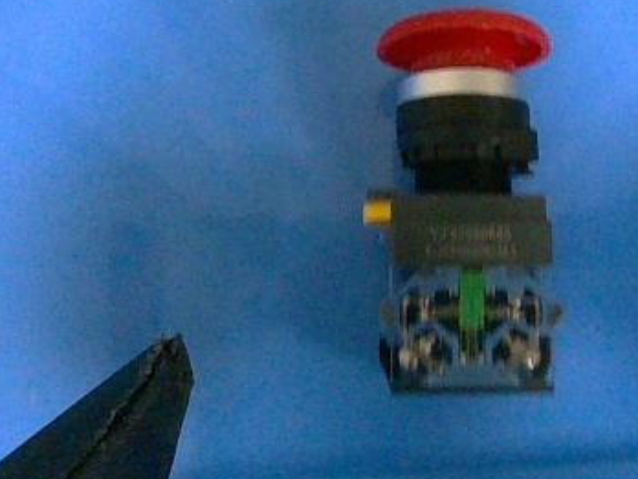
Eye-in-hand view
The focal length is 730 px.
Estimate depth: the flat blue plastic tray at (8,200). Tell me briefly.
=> It's 18.7 centimeters away.
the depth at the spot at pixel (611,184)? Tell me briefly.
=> I'd say 17.4 centimeters.
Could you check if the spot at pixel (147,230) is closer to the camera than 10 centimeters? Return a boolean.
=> false
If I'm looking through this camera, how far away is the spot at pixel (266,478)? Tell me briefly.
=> It's roughly 16.6 centimeters from the lens.
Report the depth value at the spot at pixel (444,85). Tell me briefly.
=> It's 14.6 centimeters away.
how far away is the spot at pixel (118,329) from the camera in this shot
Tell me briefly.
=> Roughly 17.8 centimeters.
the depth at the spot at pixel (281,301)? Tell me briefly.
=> The depth is 17.6 centimeters.
